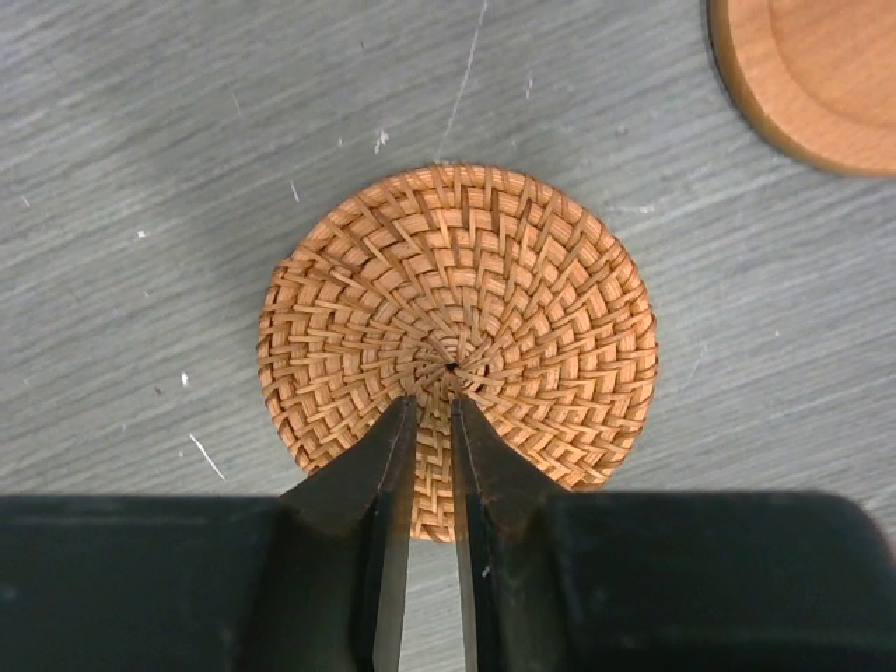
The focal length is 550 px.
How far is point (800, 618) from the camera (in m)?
0.030
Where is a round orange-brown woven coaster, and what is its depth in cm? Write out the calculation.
Position in the image: (452, 279)
Edge pixels: (271, 414), (639, 277)
Size in pixels = √((639 - 271)² + (414 - 277)²) = 393 px
Real size ≈ 10.4 cm
Depth = focal length × real size / size in pixels = 550 × 10.4 / 393 = 14.6 cm
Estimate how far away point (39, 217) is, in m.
0.144
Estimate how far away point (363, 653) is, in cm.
7.1
